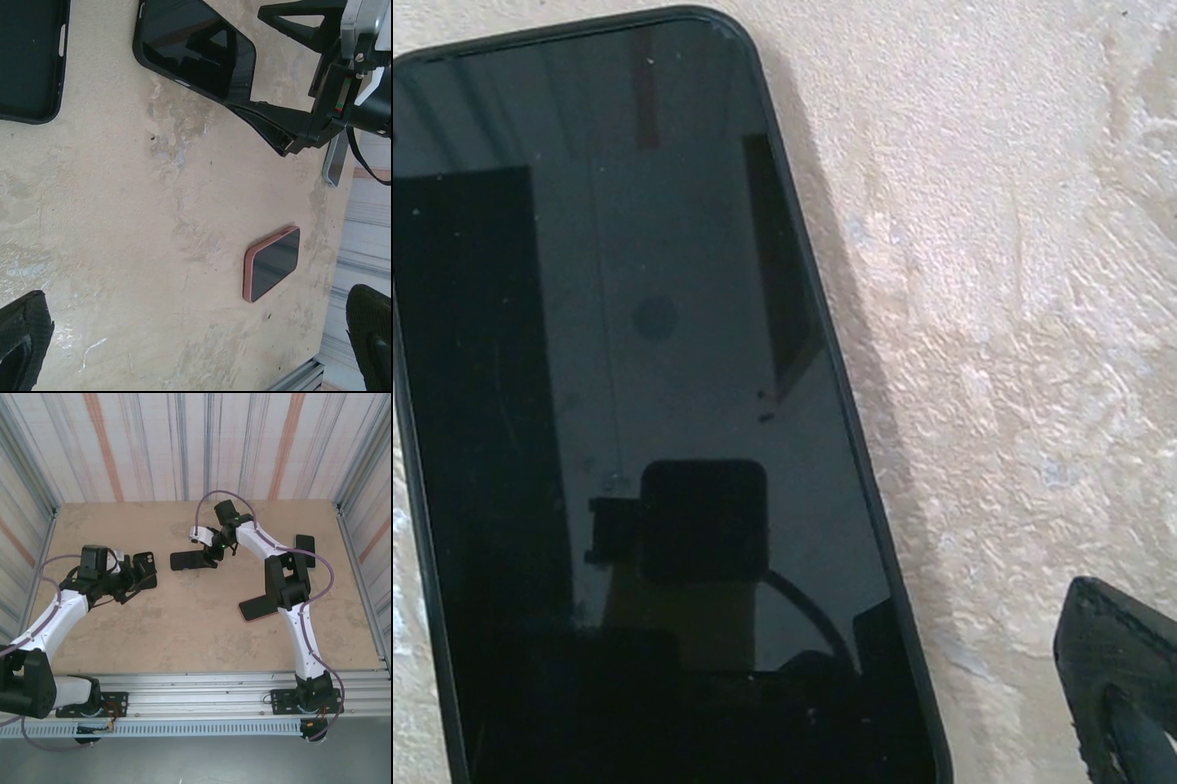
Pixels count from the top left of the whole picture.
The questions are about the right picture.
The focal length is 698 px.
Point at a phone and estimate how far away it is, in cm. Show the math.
Pixel: (651, 395)
Endpoints: (406, 466), (852, 397)
Span in the image = √((852 − 406)² + (466 − 397)²) = 451 px
Real span ≈ 7.6 cm
Depth = focal length × real span ÷ span in the image = 698 × 7.6 ÷ 451 = 11.8 cm
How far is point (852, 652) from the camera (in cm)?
11.2
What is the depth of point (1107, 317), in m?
0.134
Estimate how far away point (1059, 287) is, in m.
0.135
